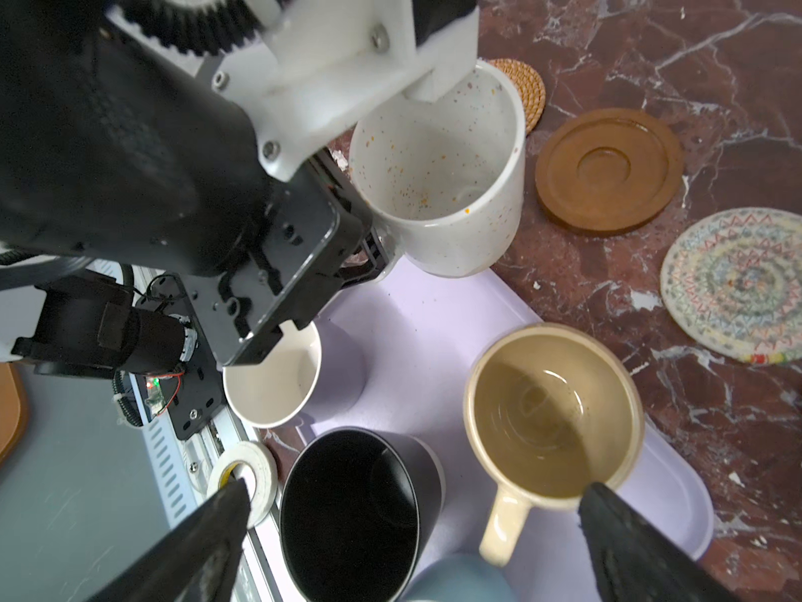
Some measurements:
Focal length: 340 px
The sideways direction that takes the gripper toward the beige mug at (554, 408) is right.
The way the beige mug at (554, 408) must go, vertically in the frame, to land at the brown coaster at (610, 159) is up.
Sliding the beige mug at (554, 408) over to the white mug at (437, 157) would move it in the image in this vertical direction: up.
As seen in the photo, from the brown coaster at (610, 159) the gripper is off to the left.
Best lateral move for the gripper to clear the white mug at (437, 157): left.
